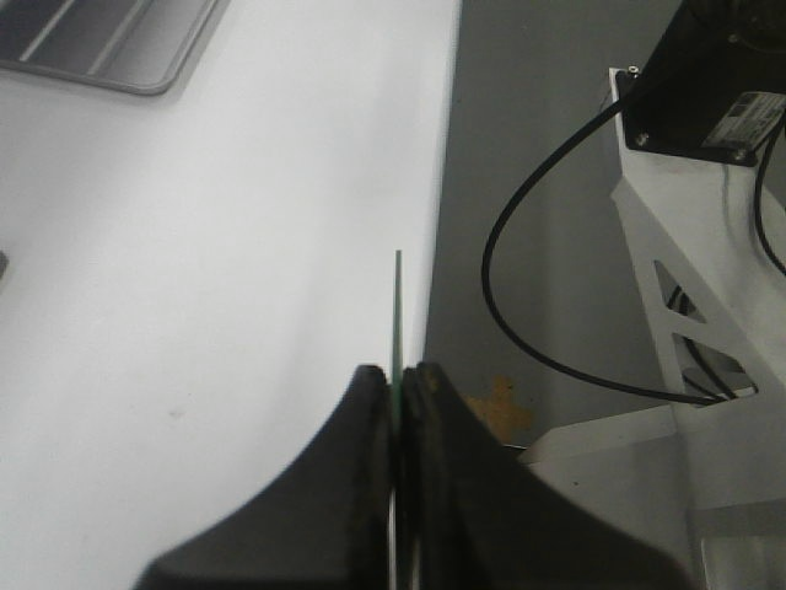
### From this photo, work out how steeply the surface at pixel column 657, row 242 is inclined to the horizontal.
87°

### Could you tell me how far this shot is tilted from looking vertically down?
32°

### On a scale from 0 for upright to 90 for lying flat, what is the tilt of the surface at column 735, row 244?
71°

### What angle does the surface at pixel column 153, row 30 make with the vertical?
89°

